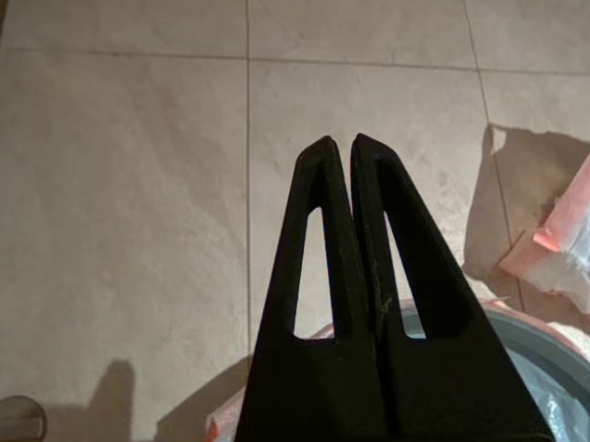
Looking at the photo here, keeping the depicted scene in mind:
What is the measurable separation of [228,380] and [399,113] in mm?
399

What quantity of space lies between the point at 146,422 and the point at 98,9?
52.2 centimetres

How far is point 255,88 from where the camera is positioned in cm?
77.2

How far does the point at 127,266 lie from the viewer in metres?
0.661

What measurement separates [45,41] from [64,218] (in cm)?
24.8

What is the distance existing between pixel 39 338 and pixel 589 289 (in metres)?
0.540

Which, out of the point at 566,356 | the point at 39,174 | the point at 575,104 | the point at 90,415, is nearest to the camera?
the point at 566,356

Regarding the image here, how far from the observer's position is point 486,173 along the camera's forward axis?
2.517 feet

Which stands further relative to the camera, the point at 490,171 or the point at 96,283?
the point at 490,171

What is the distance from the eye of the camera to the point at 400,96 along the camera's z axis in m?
0.799

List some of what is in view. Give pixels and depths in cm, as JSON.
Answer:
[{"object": "small round floor cap", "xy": [13, 429], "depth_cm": 58.7}]

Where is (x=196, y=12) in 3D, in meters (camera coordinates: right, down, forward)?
(-0.134, -0.283, 0.805)

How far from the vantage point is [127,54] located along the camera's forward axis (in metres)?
0.763

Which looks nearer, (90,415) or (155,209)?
(90,415)

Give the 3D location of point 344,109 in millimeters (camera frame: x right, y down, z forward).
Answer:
(63, -145, 779)

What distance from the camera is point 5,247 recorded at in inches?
25.63

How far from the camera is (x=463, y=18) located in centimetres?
86.6

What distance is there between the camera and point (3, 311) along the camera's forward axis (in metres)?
0.626
